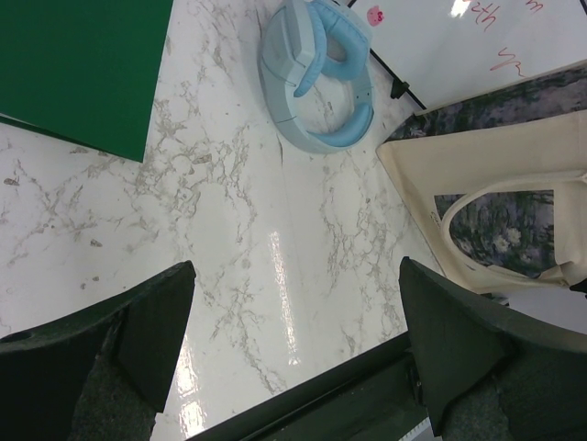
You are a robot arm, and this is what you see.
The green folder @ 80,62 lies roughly 13 in from the fingertips.
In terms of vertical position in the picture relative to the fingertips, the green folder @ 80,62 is further up.
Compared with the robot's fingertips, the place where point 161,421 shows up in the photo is lower.
